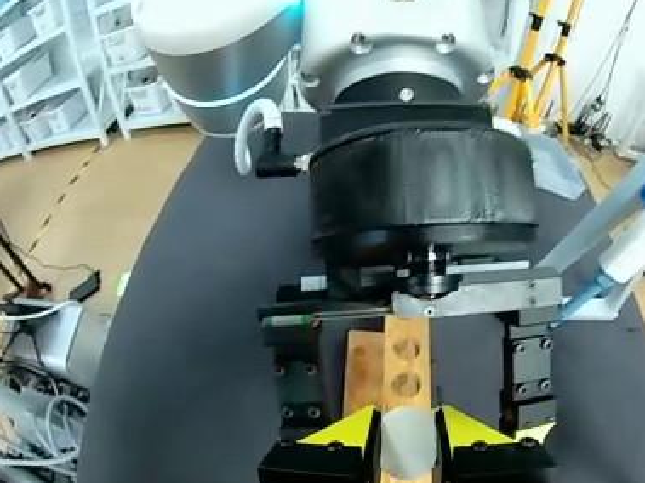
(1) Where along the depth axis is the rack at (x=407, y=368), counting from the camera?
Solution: Around 9.8 inches.
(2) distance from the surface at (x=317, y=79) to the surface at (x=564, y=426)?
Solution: Around 14.6 inches.
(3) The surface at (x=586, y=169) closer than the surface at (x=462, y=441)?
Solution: No.
